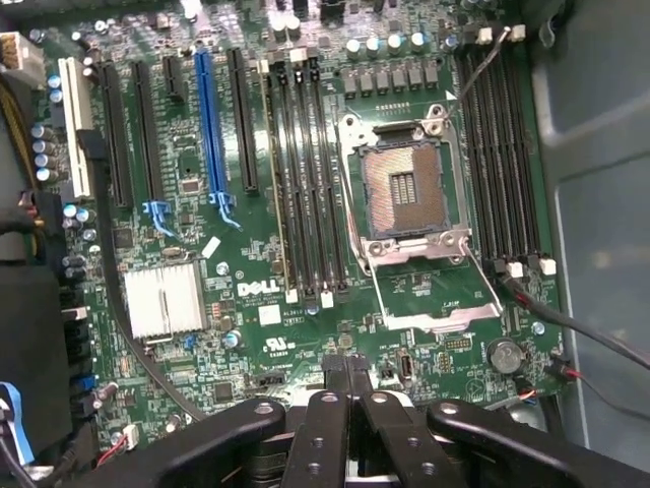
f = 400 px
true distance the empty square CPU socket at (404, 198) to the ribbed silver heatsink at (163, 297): 16.2 centimeters
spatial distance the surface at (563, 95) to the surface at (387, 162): 11.0 centimeters
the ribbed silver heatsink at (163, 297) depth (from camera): 24.4 centimeters
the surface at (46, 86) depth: 25.5 centimeters
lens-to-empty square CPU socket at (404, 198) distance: 25.3 centimeters
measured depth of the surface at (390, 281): 25.5 centimeters
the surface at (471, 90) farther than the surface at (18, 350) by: 5.7 centimeters
